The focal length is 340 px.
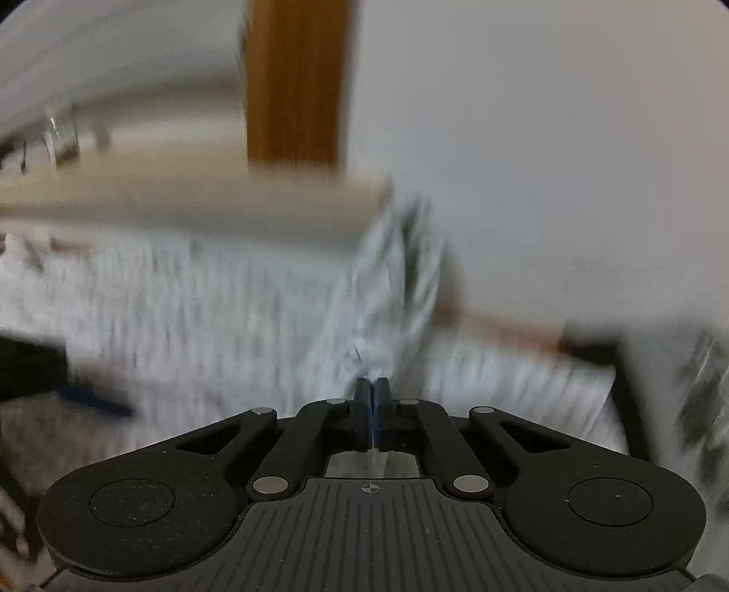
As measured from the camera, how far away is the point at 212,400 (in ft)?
0.63

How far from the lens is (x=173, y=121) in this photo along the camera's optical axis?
30.5 centimetres

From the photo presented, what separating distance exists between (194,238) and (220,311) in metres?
0.10

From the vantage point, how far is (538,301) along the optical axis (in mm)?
276

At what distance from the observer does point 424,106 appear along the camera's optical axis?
19.7 cm

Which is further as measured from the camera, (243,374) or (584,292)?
(584,292)

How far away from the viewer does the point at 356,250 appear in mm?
274

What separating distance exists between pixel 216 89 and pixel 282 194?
0.638ft

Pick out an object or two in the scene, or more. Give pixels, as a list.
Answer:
- garment [387, 310]

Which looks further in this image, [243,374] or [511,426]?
[243,374]

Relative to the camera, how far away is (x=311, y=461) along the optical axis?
2.71 inches

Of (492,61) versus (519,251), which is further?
(519,251)

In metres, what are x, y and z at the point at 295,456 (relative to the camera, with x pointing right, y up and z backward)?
(-0.017, -0.033, -0.067)

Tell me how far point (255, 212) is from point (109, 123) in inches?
12.53

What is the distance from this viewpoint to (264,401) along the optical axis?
19.7 centimetres

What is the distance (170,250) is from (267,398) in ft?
0.63

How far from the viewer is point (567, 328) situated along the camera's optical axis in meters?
0.29

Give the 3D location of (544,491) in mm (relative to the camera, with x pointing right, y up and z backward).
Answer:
(32, -36, -52)
